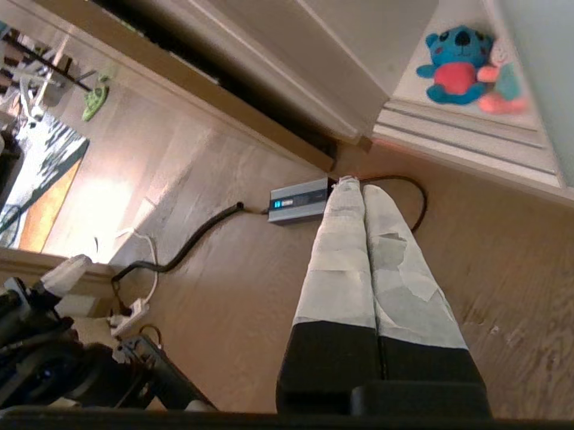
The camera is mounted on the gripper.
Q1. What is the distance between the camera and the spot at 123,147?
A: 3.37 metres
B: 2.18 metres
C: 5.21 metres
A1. B

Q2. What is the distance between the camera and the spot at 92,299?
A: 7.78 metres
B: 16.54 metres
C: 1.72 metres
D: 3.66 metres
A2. C

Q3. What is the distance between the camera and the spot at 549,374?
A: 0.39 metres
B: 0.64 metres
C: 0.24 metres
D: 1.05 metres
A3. B

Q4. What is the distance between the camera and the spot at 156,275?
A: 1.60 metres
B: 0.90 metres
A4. A

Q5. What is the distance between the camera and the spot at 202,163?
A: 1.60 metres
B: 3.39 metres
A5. A

